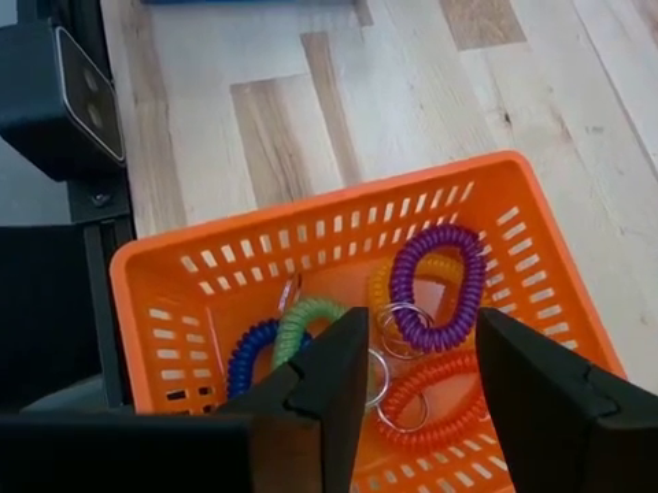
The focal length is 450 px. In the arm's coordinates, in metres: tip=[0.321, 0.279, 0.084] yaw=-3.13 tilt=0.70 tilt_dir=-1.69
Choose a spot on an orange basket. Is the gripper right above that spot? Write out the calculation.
Orange basket: pixel (148, 274)
Spot straight below the gripper: (383, 357)
Error right in the image ≈ -0.085 m
Error up in the image ≈ 0.021 m
Image right, in the arm's axes = (cos(yaw), sin(yaw)) = (cos(-3.13), sin(-3.13)) = (-1.000, -0.012)
Image up, in the arm's axes = (-sin(yaw), cos(yaw)) = (0.012, -1.000)
Move = error right × image right + error up × image up = -0.085 × (-1.000, -0.012) + 0.021 × (0.012, -1.000) = (0.085, -0.020) m
Target = tip + move = (0.321, 0.279) + (0.085, -0.020) = (0.406, 0.259) m
Distance to move = √(0.085² + (-0.020)²) = 0.087 m
Lined up (within 0.02 m)? 0.087 ≥ 0.02, so no
